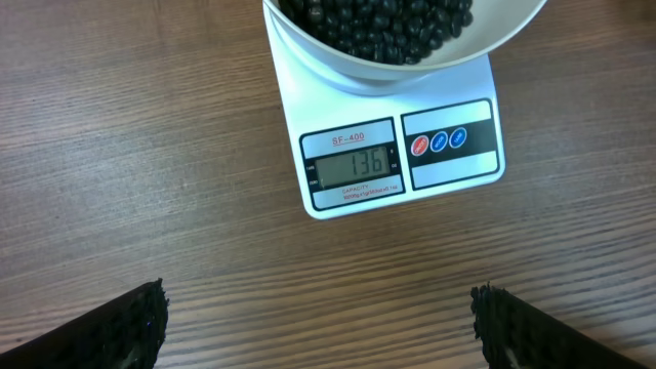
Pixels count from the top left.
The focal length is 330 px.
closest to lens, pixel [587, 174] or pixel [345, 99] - pixel [345, 99]
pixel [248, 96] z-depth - 25.0 cm
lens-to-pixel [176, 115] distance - 24.7 cm
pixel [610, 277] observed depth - 26.7 cm
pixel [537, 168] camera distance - 26.3 cm
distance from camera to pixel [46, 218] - 24.1 cm
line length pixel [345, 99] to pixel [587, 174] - 20.7 cm
